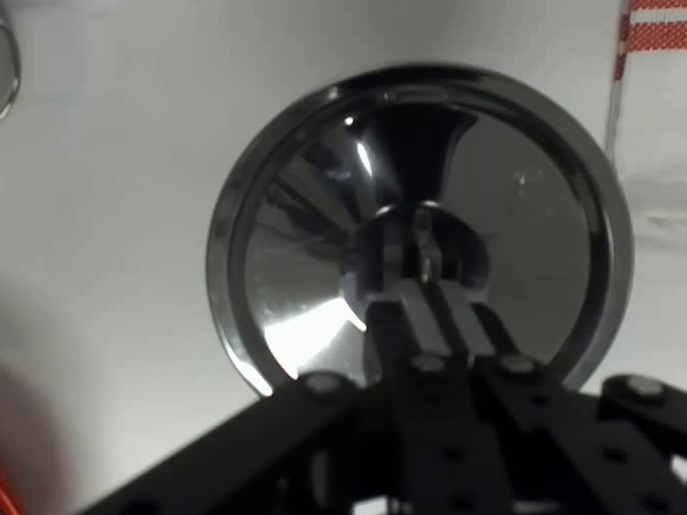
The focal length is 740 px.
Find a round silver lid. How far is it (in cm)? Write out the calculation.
Location: (437, 139)
Edges: (210, 232), (629, 223)
Apparent size = sqrt((629 - 210)^2 + (232 - 223)^2) = 419 px
Actual size: about 10.1 cm
Distance from the camera = focal length * actual size / apparent size = 740 * 10.1 / 419 = 17.8 cm
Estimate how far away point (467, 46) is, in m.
0.290
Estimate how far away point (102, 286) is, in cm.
31.5
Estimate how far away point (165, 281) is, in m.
0.314
